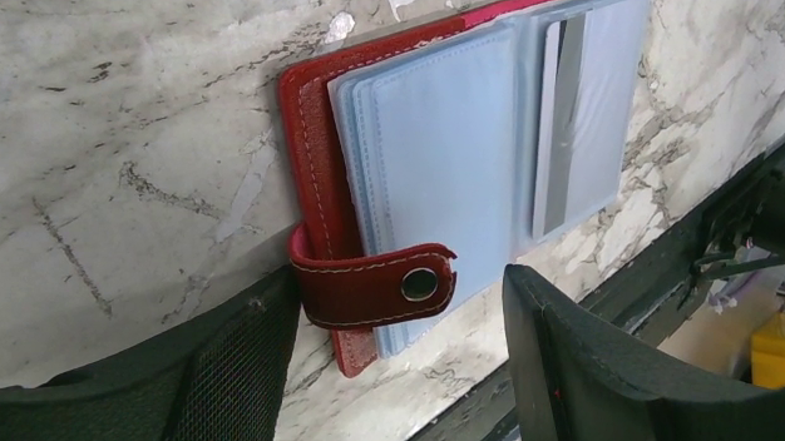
Looking at the image, how far left or right of the fingertips is the red card holder at column 354, row 301? Reply in plain English.
Measured left/right from the fingertips, the red card holder at column 354, row 301 sits 0.4 inches left.

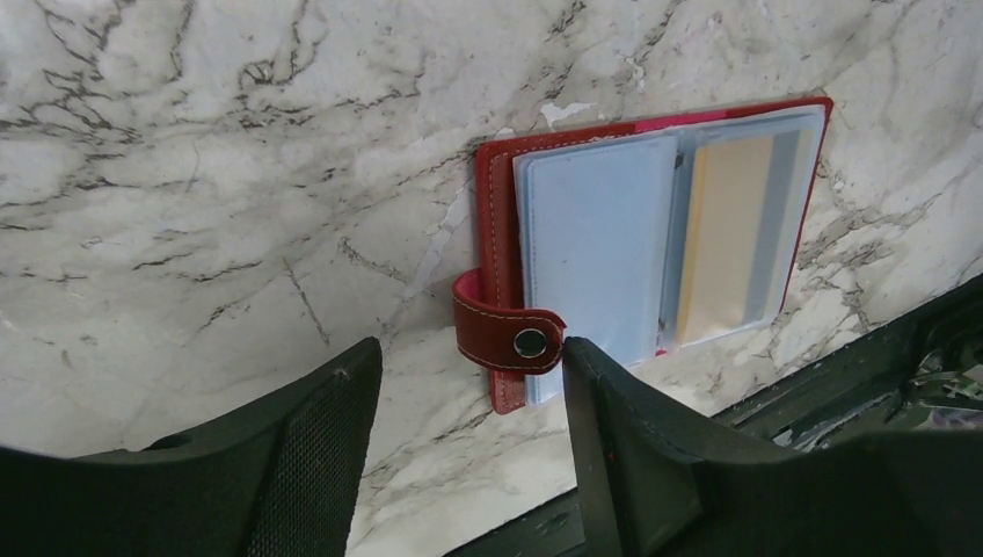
Looking at the image, how far left or right of the fingertips is the red card holder at column 496, row 324? Reply in plain English.
Measured left/right from the fingertips, the red card holder at column 496, row 324 sits 0.3 inches right.

